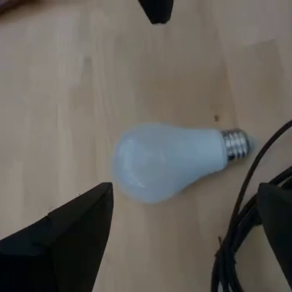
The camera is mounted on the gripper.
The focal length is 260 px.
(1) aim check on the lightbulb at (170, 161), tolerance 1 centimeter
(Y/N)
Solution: N
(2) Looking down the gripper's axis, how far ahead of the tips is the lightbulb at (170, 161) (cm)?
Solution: approx. 8.6 centimeters
